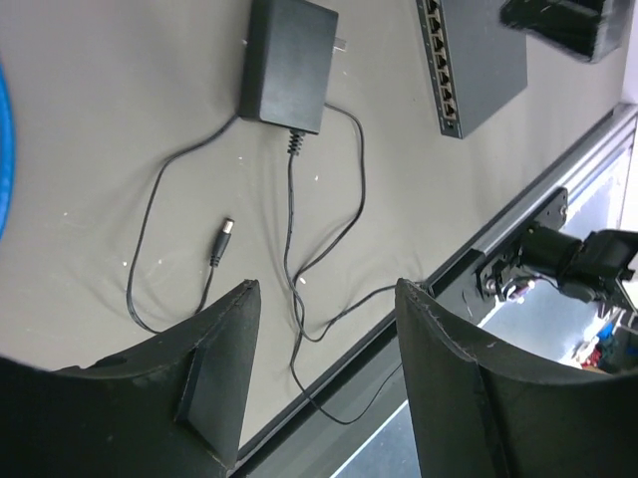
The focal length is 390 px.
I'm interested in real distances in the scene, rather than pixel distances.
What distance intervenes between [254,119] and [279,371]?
0.235m

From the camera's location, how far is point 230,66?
0.239 m

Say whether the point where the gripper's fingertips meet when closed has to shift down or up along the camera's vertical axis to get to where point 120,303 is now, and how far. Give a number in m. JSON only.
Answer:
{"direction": "down", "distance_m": 0.022}

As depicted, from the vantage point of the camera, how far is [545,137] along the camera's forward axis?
0.489 meters

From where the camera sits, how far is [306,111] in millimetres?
239

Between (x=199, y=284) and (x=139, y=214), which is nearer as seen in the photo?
(x=139, y=214)

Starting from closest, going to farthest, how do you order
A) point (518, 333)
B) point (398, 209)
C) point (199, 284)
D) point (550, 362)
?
point (550, 362), point (199, 284), point (398, 209), point (518, 333)

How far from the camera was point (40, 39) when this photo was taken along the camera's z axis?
0.184m

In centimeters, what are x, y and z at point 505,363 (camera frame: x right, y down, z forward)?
(3.3, 2.3, 7.1)

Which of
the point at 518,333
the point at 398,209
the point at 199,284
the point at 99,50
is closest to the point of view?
the point at 99,50

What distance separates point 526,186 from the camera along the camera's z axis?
1.661ft

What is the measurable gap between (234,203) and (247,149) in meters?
0.039

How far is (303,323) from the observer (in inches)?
14.08

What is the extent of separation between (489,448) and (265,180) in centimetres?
24.2

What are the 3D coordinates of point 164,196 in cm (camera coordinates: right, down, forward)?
(-10.0, -2.7, 24.5)

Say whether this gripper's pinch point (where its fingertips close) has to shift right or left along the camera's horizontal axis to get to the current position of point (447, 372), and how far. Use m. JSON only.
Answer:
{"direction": "right", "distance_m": 0.026}

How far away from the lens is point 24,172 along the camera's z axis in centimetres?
19.9

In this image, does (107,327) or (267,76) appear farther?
(107,327)

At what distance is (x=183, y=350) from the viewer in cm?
8.2

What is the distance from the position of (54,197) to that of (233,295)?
0.495 feet

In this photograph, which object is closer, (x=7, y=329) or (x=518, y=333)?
(x=7, y=329)

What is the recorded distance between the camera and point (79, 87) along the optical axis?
0.653 feet

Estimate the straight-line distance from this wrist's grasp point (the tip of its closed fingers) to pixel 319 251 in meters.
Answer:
0.189

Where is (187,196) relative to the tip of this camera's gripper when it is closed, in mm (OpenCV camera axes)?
(-90, -47, 104)

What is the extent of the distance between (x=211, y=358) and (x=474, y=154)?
0.392m

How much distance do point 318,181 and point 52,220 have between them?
17.9 cm

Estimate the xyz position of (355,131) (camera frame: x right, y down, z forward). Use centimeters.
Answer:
(2.5, -8.6, 31.2)
